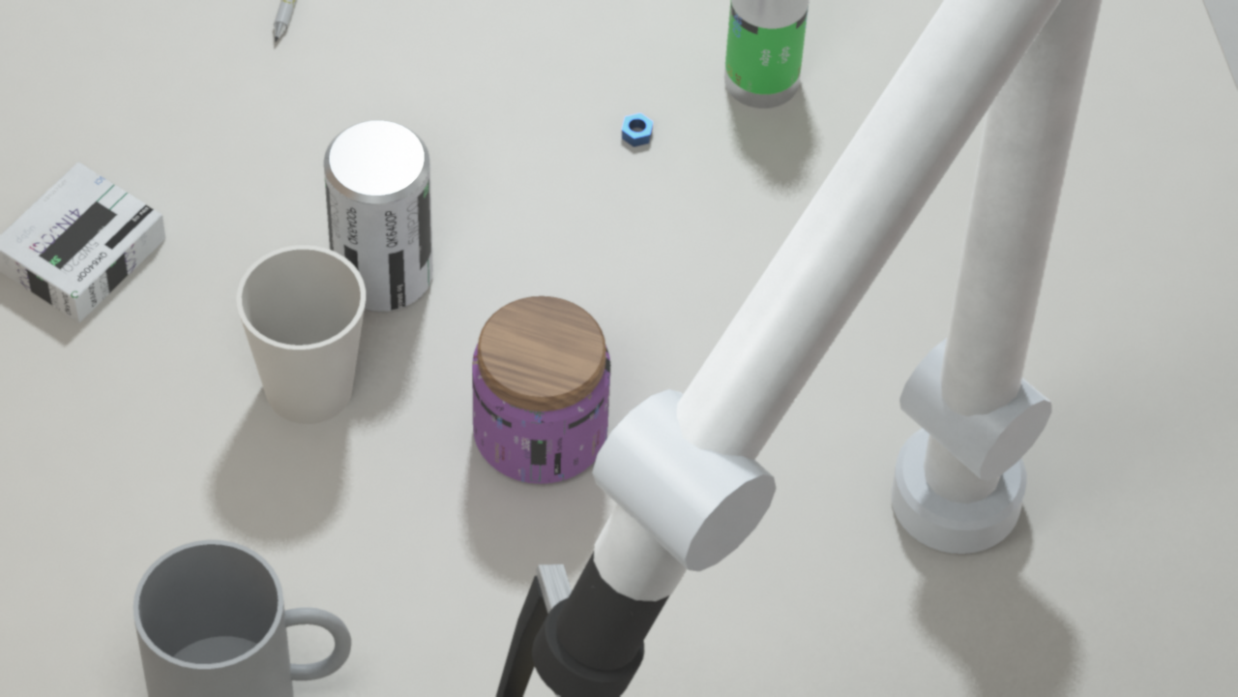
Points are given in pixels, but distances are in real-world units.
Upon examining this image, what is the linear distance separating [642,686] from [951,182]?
1.442 feet

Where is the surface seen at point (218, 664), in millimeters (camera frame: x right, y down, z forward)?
(-225, 177, 1842)

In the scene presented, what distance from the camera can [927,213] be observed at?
85.78 inches

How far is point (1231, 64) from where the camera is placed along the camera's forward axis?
306.1 cm

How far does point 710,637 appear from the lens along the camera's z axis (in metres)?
1.988

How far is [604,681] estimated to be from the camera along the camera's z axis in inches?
67.03

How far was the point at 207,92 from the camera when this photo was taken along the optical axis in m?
2.220

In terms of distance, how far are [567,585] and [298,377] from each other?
0.318 metres

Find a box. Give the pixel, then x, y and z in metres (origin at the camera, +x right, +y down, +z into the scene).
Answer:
[79, 241], at (-0.347, -0.069, 2.111)

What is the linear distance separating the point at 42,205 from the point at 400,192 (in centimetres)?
26.1

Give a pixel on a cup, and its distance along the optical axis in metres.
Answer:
(304,315), 2.068 metres

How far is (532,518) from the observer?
6.670 ft

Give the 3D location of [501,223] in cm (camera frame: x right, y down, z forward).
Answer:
(-7.7, -8.3, 216.4)

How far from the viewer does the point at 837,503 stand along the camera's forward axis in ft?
6.711

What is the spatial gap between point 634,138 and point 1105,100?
12.79 inches

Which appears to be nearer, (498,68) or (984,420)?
(984,420)

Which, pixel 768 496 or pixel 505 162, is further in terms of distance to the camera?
pixel 505 162

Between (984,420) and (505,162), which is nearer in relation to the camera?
(984,420)

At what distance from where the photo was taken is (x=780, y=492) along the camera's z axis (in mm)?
2049
